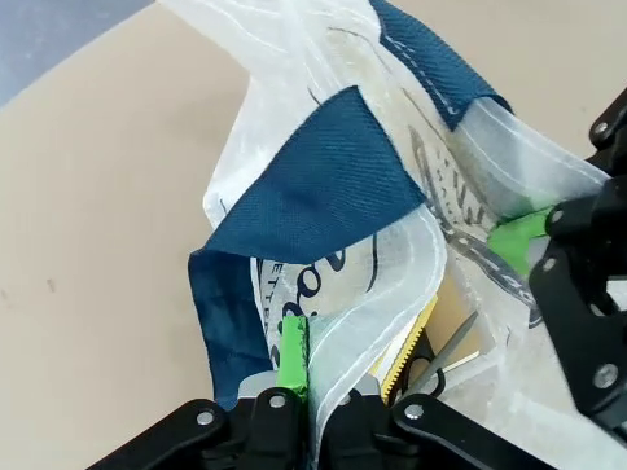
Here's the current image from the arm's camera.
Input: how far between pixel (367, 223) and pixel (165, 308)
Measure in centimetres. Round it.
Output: About 29 cm apart.
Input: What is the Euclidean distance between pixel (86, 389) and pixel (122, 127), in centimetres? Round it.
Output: The distance is about 24 cm.
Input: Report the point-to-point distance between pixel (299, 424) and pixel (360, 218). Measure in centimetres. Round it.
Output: ~6 cm
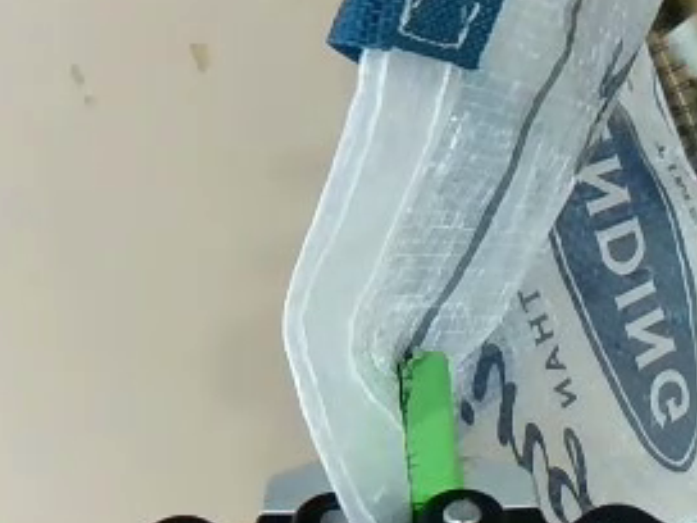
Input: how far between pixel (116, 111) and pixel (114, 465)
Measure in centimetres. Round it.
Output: About 16 cm apart.
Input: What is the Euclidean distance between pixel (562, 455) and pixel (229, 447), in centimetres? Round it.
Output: The distance is about 22 cm.
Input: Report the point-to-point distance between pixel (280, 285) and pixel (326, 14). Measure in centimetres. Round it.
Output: ~11 cm
